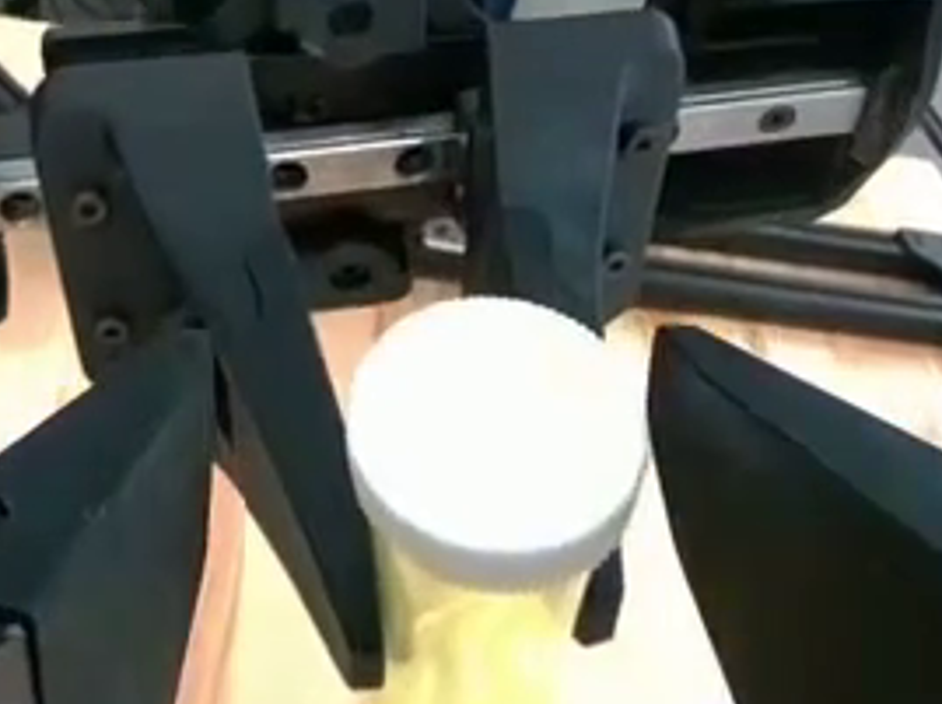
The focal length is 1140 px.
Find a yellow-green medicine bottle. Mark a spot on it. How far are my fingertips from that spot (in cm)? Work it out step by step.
Where the fingertips would meet: at (456, 388), depth ≈ 10.9 cm
Yellow-green medicine bottle: at (492, 394), depth ≈ 9.8 cm
Forward = object depth - fingertip depth = 9.8 - 10.9 = -1.1 cm
Right of the fingertips ≈ 0.2 cm
Down from the fingertips ≈ -0.1 cm
Straight-line distance = √(forward² + right² + down²) = √((-1.1)² + 0.2² + (-0.1)²) = 1.1 cm
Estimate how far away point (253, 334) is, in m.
0.14
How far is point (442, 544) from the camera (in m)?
0.09
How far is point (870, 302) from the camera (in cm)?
60.7
